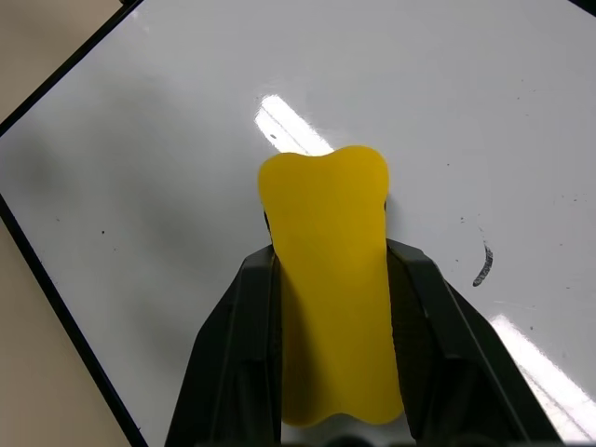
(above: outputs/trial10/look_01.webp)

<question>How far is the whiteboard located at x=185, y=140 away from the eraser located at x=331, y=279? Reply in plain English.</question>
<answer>It comes to 8.1 cm.</answer>
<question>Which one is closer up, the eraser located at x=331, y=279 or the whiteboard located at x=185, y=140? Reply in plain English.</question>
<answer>The eraser, I think.</answer>
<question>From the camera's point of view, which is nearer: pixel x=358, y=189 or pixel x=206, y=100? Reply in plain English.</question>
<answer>Closer: pixel x=358, y=189</answer>
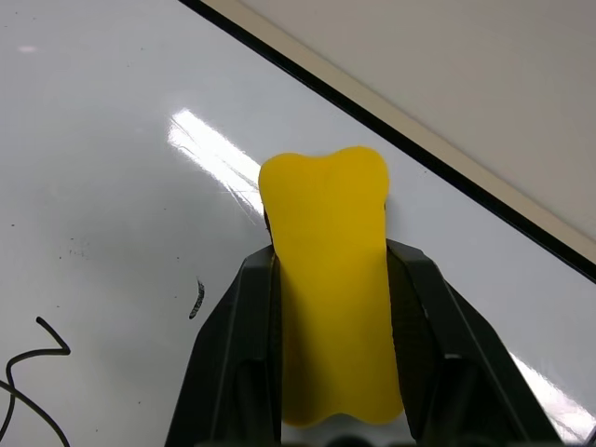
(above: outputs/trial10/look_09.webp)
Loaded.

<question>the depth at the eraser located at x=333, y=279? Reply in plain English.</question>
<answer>Approximately 8.9 cm.</answer>
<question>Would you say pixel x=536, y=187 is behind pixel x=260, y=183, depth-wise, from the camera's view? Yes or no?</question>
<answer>Yes.</answer>
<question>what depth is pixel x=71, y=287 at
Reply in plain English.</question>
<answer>12.1 cm or so.</answer>
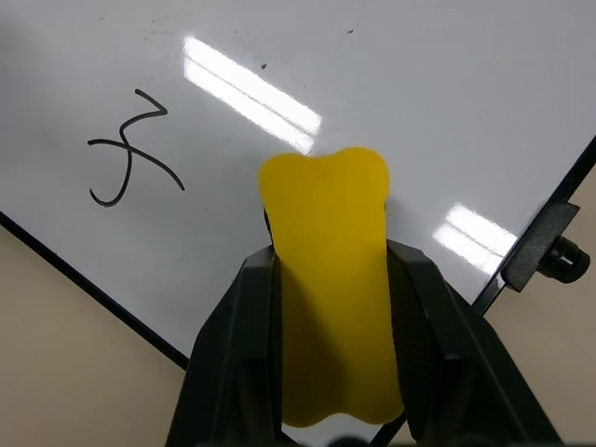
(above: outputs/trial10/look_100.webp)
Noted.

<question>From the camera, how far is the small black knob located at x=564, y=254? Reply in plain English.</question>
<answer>It's about 12.6 cm away.</answer>
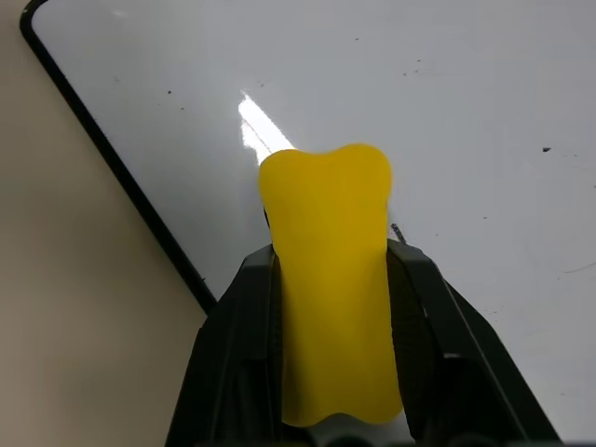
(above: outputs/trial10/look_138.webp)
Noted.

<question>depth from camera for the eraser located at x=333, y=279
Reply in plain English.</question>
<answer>8.6 cm or so.</answer>
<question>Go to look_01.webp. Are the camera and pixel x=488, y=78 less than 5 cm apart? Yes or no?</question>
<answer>No.</answer>
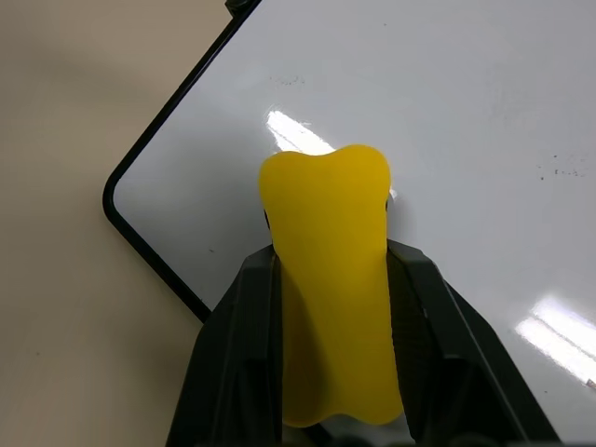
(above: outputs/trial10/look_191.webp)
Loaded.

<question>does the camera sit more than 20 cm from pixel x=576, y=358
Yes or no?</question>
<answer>No.</answer>
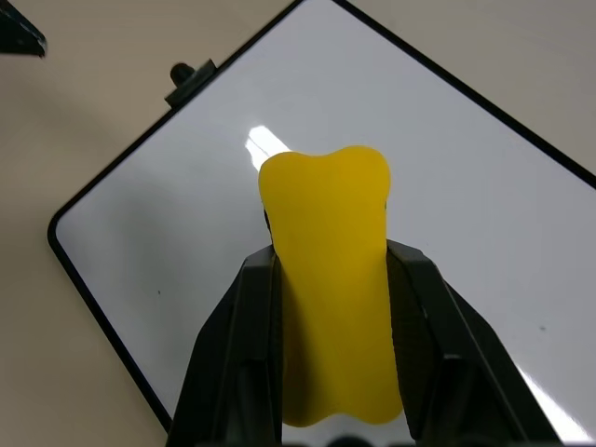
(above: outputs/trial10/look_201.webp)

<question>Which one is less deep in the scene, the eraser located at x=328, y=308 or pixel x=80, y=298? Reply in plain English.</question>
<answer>the eraser located at x=328, y=308</answer>
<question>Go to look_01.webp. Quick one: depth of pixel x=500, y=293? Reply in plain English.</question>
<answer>Approximately 10.7 cm.</answer>
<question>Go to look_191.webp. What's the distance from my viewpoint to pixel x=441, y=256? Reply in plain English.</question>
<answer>Roughly 10.4 cm from the viewpoint.</answer>
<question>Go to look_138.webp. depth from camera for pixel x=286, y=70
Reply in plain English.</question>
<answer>12.1 cm, roughly.</answer>
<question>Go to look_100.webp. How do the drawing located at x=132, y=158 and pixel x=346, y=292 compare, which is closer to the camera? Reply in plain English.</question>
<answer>pixel x=346, y=292</answer>
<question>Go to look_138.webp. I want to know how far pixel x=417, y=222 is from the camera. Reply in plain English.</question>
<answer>Around 10.7 cm.</answer>
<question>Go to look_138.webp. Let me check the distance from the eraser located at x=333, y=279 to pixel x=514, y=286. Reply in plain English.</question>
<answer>roughly 5.5 cm</answer>
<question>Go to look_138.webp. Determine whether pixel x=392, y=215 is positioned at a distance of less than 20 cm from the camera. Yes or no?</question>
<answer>Yes.</answer>
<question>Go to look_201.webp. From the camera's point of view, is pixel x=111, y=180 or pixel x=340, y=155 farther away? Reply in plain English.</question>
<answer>Pixel x=111, y=180 is further away.</answer>
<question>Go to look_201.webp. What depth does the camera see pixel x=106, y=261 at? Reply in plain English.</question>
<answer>Roughly 17.3 cm from the viewpoint.</answer>
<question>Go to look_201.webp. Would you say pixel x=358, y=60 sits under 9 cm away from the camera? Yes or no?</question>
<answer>No.</answer>
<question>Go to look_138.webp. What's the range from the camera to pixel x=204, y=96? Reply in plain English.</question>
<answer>Looks like 12.0 cm.</answer>
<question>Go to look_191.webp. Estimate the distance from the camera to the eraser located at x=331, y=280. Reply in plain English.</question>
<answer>It's about 8.7 cm away.</answer>
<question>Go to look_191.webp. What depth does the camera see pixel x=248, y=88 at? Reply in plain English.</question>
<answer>13.0 cm, roughly.</answer>
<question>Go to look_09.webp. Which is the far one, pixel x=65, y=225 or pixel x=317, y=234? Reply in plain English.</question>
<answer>Farther: pixel x=65, y=225</answer>
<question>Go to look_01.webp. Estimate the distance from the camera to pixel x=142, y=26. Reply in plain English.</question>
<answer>Approximately 14.9 cm.</answer>
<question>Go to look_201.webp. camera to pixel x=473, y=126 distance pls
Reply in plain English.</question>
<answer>Pixel x=473, y=126 sits about 16.4 cm away.</answer>
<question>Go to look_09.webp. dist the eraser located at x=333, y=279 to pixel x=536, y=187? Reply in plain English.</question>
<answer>My estimate is 8.2 cm.</answer>
